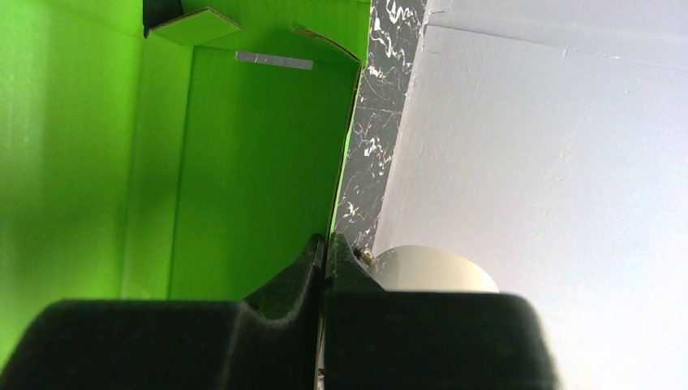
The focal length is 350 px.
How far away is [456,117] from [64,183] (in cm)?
61.1

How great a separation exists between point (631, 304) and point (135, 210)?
2.491 ft

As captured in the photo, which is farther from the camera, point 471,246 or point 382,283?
point 471,246

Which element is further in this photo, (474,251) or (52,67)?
(474,251)

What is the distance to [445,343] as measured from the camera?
0.031 metres

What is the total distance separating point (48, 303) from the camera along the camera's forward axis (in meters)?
0.122

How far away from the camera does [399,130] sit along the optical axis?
654 millimetres

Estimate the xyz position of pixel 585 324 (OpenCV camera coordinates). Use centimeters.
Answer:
(43.6, 22.8, 63.1)

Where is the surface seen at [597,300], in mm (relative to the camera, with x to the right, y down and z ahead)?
(448, 180, 616)

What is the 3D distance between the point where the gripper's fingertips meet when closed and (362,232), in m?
0.441

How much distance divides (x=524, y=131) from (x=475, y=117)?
8.6 cm

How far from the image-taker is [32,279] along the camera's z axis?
0.114 m

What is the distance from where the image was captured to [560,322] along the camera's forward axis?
643 mm

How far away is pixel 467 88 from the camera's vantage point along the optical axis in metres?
0.618

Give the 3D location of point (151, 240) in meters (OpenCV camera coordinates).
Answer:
(-0.087, 0.019, 0.157)

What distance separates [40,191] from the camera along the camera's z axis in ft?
0.360

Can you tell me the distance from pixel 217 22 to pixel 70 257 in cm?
10.3

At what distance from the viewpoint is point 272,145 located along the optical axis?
15.2 cm

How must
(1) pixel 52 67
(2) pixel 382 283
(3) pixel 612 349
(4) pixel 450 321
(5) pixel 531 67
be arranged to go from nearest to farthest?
(4) pixel 450 321 < (1) pixel 52 67 < (2) pixel 382 283 < (5) pixel 531 67 < (3) pixel 612 349

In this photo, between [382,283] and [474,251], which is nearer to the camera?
[382,283]

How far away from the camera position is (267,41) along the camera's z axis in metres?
0.142

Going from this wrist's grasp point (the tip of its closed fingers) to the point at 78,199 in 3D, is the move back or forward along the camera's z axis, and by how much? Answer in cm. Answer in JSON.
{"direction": "back", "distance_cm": 2.7}

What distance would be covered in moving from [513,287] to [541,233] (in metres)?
0.114

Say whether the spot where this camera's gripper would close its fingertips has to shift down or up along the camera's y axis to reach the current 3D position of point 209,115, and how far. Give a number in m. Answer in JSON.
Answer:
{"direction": "up", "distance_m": 0.055}

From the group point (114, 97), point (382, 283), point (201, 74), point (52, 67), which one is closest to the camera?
point (52, 67)

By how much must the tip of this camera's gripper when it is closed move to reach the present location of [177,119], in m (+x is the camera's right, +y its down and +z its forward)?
(-0.066, -0.052, 0.006)

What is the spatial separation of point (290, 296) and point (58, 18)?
0.348ft
